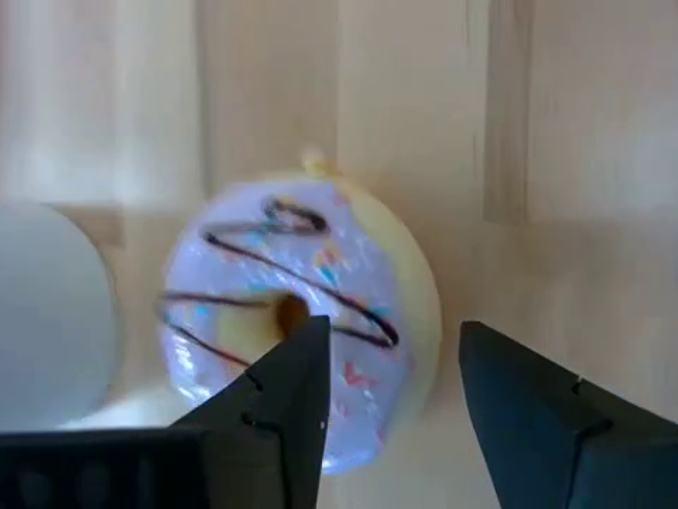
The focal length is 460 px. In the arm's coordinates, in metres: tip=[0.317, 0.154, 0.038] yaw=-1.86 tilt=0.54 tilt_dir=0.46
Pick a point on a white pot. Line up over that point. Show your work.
White pot: pixel (2, 311)
Spot straight below the gripper: (418, 332)
Error right in the image ≈ -0.137 m
Error up in the image ≈ 0.004 m
Image right, in the arm's axes = (cos(yaw), sin(yaw)) = (cos(-1.86), sin(-1.86)) = (-0.285, -0.958)
Image up, in the arm's axes = (-sin(yaw), cos(yaw)) = (0.958, -0.285)
Move = error right × image right + error up × image up = -0.137 × (-0.285, -0.958) + 0.004 × (0.958, -0.285) = (0.043, 0.130) m
Target = tip + move = (0.317, 0.154) + (0.043, 0.130) = (0.360, 0.284) m
Length of the move = √(0.043² + 0.130²) = 0.137 m
Lined up to begin with (within 0.02 m)? 0.137 ≥ 0.02, so no
